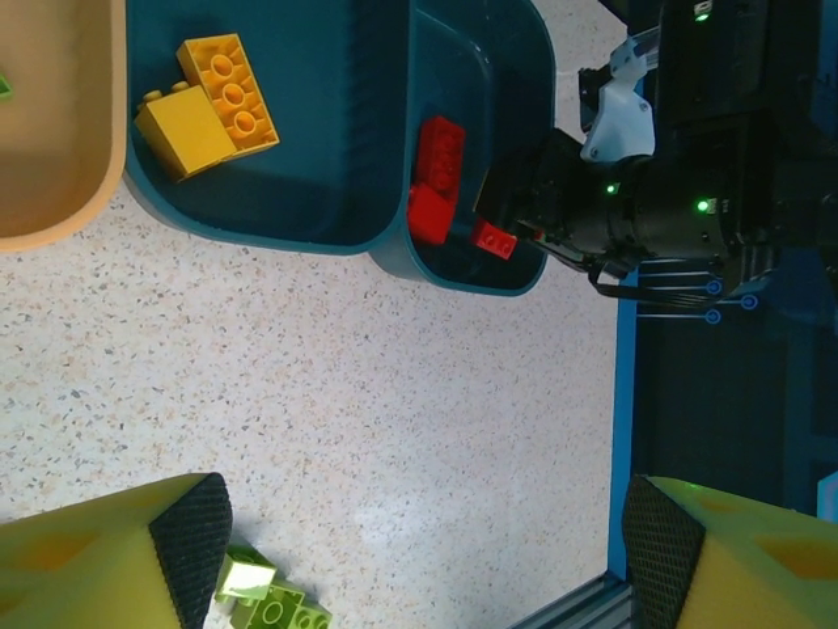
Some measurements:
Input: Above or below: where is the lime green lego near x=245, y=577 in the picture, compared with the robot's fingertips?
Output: Below.
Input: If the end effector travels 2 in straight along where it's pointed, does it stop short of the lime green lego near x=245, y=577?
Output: Yes.
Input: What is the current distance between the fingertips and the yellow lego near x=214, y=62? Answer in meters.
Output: 0.289 m.
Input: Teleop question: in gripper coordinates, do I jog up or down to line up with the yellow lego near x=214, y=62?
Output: Up.
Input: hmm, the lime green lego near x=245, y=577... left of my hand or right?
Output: Left.
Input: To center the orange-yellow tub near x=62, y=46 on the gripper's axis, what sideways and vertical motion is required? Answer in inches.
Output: Left: 7.2 in; up: 3.0 in.
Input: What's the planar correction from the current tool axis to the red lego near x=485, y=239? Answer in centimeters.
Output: Right: 4.5 cm; down: 5.8 cm.
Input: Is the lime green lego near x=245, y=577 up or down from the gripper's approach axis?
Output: Down.
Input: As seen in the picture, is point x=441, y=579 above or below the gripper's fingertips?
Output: Below.
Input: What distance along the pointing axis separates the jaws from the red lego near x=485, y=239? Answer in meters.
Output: 0.321 m.
